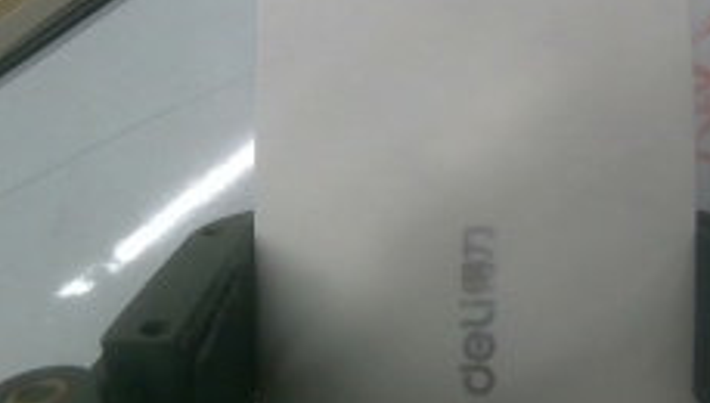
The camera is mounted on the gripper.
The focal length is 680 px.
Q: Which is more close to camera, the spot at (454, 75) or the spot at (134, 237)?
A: The spot at (454, 75), by the look of it.
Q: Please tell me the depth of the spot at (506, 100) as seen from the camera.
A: Looks like 0.090 meters.
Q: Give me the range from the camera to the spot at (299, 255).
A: It's about 0.092 meters away.
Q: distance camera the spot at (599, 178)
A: 0.089 meters from the camera.
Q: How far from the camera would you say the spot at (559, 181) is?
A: The camera is 0.089 meters from the spot at (559, 181).
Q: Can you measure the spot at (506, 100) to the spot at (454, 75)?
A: About 0.008 meters apart.
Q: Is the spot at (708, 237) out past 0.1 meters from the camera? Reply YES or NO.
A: NO.
